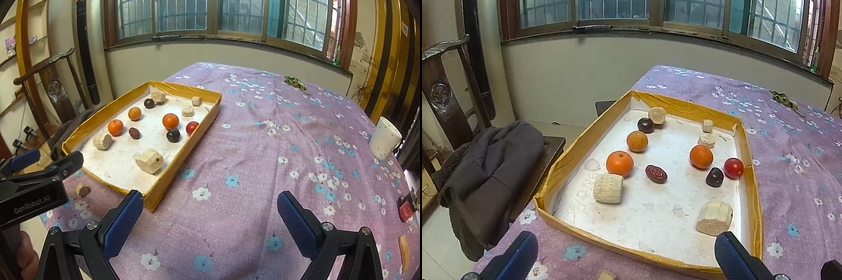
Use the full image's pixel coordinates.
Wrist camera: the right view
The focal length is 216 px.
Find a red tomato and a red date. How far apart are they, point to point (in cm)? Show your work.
Red tomato: pixel (734, 168), depth ≈ 27.8 cm
Red date: pixel (656, 173), depth ≈ 27.0 cm
Gap across the image ≈ 11.6 cm
Depth gap = 27.8 - 27.0 = 0.8 cm
Total distance = √(gap across the image² + depth gap²) = √(11.6² + 0.8²) = 11.6 cm
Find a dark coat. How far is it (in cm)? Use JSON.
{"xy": [489, 174], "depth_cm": 56.9}
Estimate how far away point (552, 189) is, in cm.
22.0
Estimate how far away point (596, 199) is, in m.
0.248
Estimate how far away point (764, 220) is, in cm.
23.2
